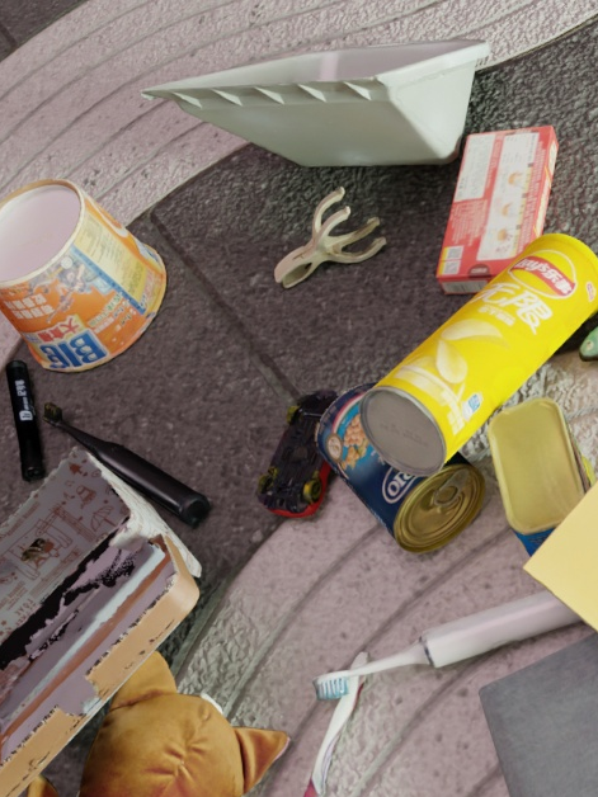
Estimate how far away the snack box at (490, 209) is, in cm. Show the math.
Edge pixels: (512, 129), (476, 292)
Actual span ≈ 13.5 cm
Span in pixels = √((512 − 476)² + (292 − 129)²) = 167 px
Focal length ≈ 1170 px
Distance = focal length × actual span / span in pixels = 1170 × 13.5 / 167 = 94.6 cm
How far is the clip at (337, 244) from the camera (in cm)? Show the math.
Edge pixels: (350, 206), (280, 285)
Actual span ≈ 8.8 cm
Span in pixels = √((350 − 280)² + (285 − 206)²) = 106 px
Distance = focal length × actual span / span in pixels = 1170 × 8.8 / 106 = 97.1 cm
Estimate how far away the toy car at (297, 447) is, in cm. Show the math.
Edge pixels: (333, 391), (279, 516)
Actual span ≈ 10.4 cm
Span in pixels = √((333 − 279)² + (516 − 391)²) = 136 px
Distance = focal length × actual span / span in pixels = 1170 × 10.4 / 136 = 89.5 cm
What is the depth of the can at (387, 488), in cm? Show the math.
Edge pixels: (333, 402), (462, 531)
Actual span ≈ 13.0 cm
Span in pixels = √((462 − 333)² + (531 − 402)²) = 182 px
Distance = focal length × actual span / span in pixels = 1170 × 13.0 / 182 = 83.6 cm
